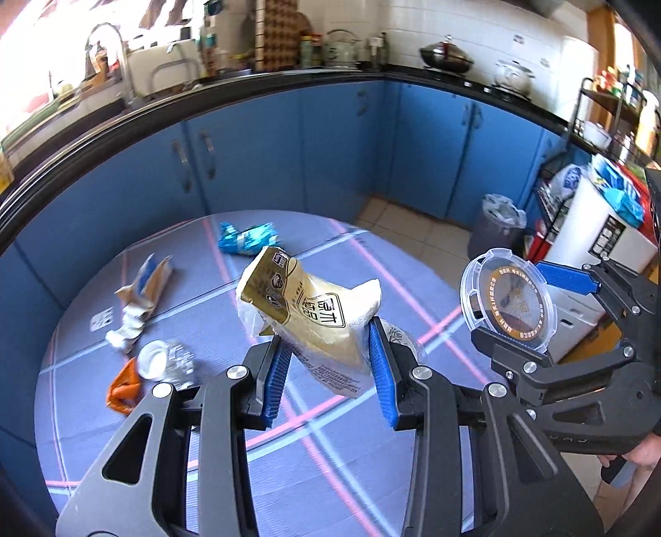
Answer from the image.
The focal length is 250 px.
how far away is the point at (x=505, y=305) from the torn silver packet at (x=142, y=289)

roughly 34.5 centimeters

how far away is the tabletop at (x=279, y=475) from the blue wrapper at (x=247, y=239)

roughly 25.1 centimeters

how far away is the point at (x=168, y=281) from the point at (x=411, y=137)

roughly 129.1 centimeters

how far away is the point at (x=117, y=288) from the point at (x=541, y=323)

roughly 46.6 centimeters

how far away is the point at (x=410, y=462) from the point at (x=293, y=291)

roughly 17.2 centimeters

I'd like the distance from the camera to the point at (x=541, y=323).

roughly 13.1 centimeters

